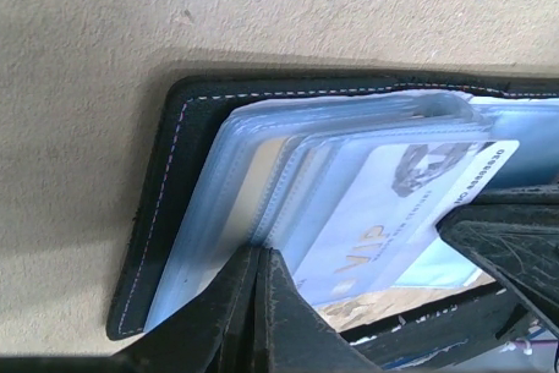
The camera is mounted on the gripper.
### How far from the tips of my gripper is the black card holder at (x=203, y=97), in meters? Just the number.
0.058

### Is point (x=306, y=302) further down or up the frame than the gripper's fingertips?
down

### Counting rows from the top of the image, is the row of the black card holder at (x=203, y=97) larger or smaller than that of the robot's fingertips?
smaller

